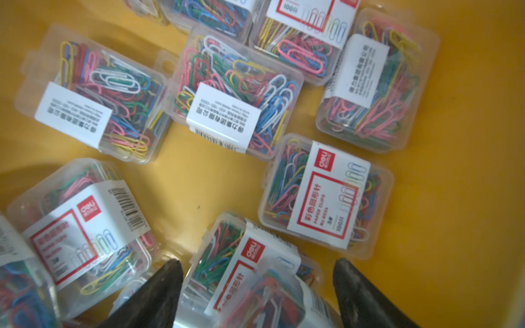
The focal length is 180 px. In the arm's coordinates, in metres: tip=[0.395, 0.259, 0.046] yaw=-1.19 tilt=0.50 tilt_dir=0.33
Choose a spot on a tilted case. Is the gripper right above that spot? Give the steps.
Tilted case: at (252, 250)
Spot straight below the gripper: (258, 267)
Offset right in the image ≈ -0.002 m
Offset up in the image ≈ 0.007 m
Image right, in the arm's axes = (cos(yaw), sin(yaw)) = (cos(-1.19), sin(-1.19)) = (0.372, -0.928)
Image up, in the arm's axes = (-sin(yaw), cos(yaw)) = (0.928, 0.372)
Move = offset right × image right + offset up × image up = -0.002 × (0.372, -0.928) + 0.007 × (0.928, 0.372) = (0.006, 0.004) m
New position = tip + move = (0.395, 0.259) + (0.006, 0.004) = (0.401, 0.263) m
Length of the move = √(0.006² + 0.004²) = 0.007 m
Lined up (within 0.02 m)? 0.007 < 0.02, so yes
